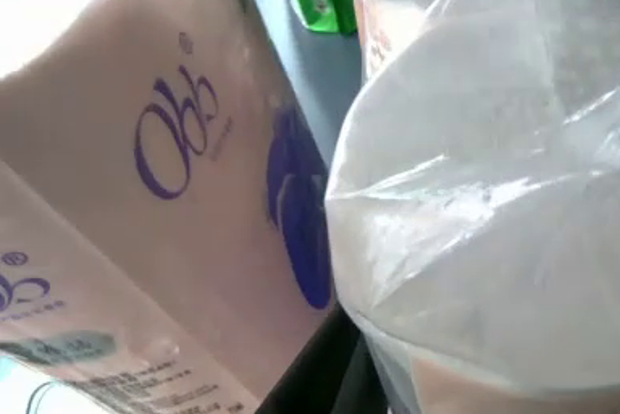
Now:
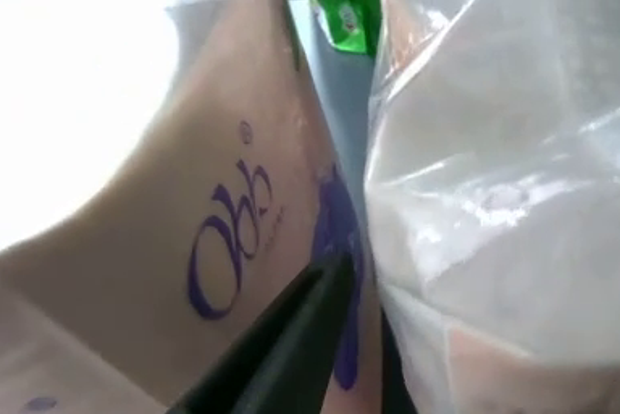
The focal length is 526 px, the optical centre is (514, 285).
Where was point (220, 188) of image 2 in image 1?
[161, 82]
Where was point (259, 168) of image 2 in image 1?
[202, 79]
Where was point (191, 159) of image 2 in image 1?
[129, 49]
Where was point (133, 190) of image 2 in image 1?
[72, 61]
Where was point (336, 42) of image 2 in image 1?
[309, 24]
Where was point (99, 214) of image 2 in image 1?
[41, 74]
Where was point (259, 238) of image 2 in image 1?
[207, 140]
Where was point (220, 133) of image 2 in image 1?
[158, 35]
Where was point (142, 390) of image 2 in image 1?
[104, 253]
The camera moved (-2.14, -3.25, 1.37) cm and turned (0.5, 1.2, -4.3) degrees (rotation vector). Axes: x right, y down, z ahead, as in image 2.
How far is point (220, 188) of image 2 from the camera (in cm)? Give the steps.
Match in image 1: (161, 82)
Lens distortion: too large to triangulate
Depth by eye ≈ 10.6 cm
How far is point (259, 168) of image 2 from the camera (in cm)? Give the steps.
Match in image 1: (202, 79)
Lens distortion: small
Without the rotation = (202, 79) rotated by (-0.5, -1.2, 4.3) degrees = (204, 58)
Parallax in y = 58 - 168 = -110 px
Pixels from centre = 58 - 285 = -227 px
Depth = (focal length · move down - pixels from centre · move ahead) / parallax = (526 · (-3.25) - (-227) · 1.37) / (-110) = (-1709.5 - (-310.99)) / (-110) = -1398.51 / (-110) = 12.7 cm
